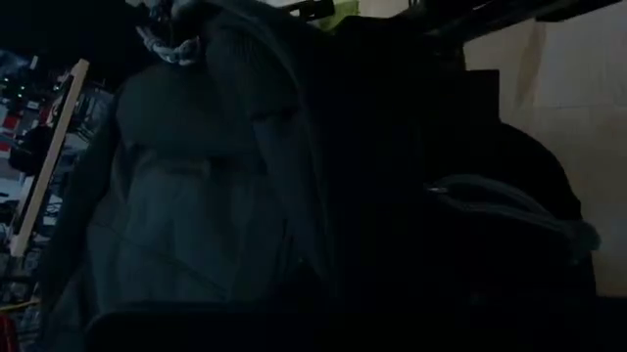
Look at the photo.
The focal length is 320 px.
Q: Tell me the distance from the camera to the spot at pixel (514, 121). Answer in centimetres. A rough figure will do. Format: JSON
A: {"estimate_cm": 18}
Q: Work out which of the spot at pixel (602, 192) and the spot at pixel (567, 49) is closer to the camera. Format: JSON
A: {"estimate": "spot at pixel (602, 192)"}
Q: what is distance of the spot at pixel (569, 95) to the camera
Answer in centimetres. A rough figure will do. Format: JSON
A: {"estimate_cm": 17}
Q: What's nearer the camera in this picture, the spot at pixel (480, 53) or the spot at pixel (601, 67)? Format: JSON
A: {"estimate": "spot at pixel (601, 67)"}
